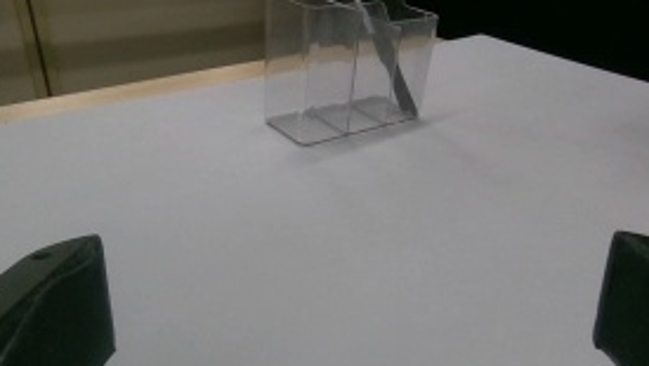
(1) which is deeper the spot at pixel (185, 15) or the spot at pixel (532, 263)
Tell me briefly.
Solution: The spot at pixel (185, 15) is deeper.
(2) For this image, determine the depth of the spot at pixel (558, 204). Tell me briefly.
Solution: Depth: 34.5 centimeters.
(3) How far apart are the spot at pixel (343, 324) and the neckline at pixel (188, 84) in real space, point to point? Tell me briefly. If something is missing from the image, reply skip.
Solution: skip
